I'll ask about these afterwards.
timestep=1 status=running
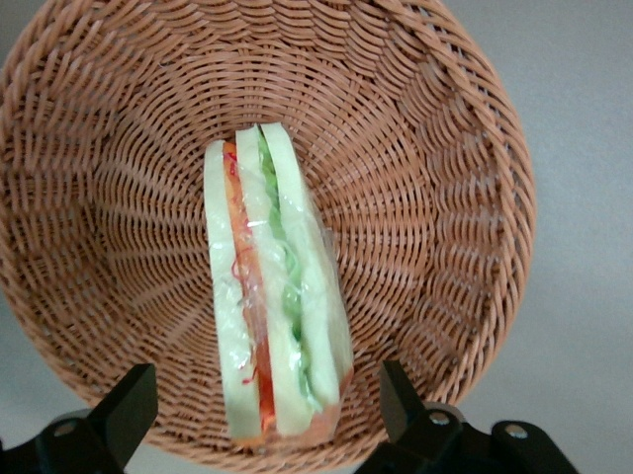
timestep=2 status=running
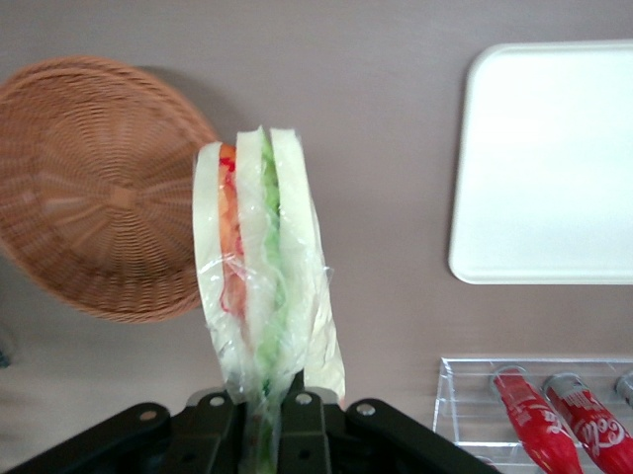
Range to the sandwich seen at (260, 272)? 12.7 cm
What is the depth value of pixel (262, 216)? 13.1 cm
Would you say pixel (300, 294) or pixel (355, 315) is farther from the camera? Pixel (355, 315)
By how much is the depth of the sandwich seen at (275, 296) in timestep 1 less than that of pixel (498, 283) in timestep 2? 32.7 cm
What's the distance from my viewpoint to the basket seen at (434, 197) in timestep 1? 22.7 cm
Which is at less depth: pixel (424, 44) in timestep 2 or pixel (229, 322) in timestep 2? Pixel (229, 322) in timestep 2
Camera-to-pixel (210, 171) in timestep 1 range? 19.2 cm
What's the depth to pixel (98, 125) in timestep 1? 22.6 cm
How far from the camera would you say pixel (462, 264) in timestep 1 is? 21.3 cm
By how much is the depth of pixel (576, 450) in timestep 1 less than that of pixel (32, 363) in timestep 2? 28.8 cm
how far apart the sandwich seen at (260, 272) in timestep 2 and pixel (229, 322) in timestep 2 1.9 cm
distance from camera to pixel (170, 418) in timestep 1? 24.6 cm
